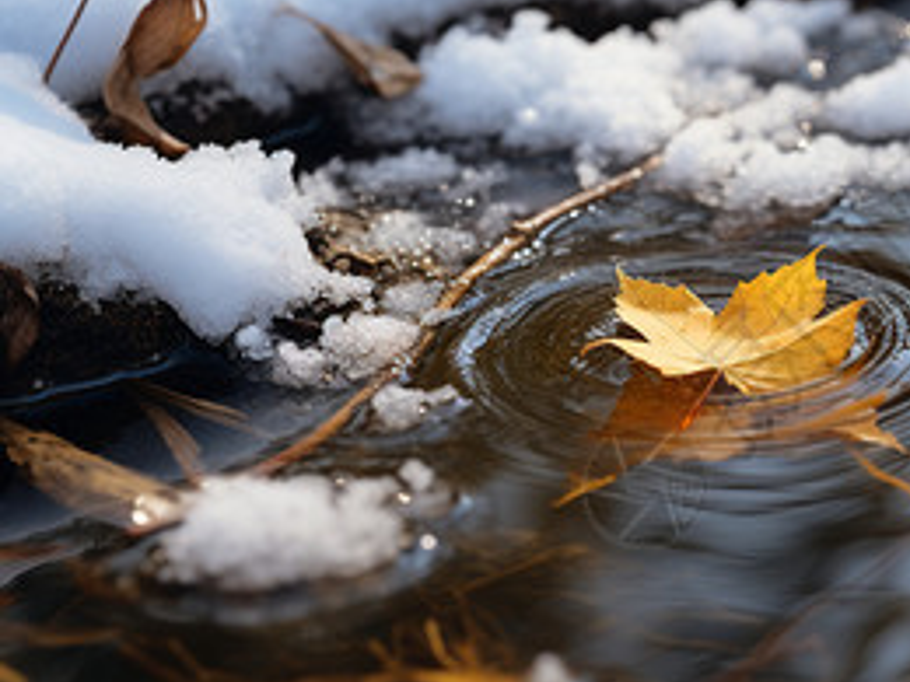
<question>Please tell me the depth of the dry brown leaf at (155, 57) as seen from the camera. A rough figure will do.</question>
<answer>~65 cm</answer>
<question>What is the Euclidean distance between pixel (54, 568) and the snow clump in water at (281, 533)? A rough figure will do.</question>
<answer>~6 cm</answer>
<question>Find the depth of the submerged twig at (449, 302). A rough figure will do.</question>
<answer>~63 cm</answer>
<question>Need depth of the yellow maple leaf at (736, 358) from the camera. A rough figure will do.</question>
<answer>~58 cm</answer>
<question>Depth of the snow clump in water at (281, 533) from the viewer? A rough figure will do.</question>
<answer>~52 cm</answer>
